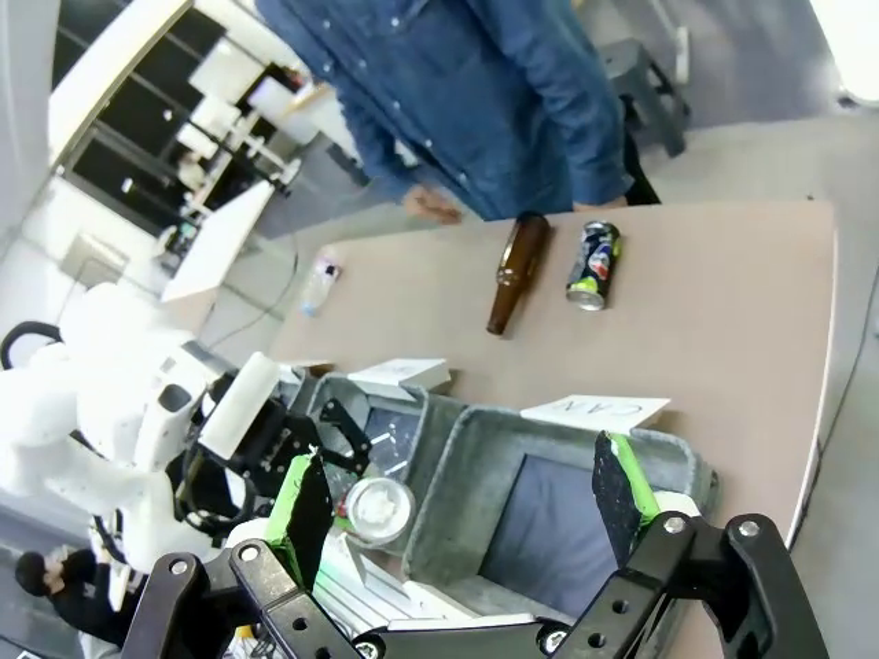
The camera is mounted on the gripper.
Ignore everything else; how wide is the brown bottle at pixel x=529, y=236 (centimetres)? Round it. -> ~5 centimetres
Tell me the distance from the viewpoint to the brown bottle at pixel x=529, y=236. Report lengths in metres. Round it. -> ~0.73 metres
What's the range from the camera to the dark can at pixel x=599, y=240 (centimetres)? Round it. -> ~63 centimetres
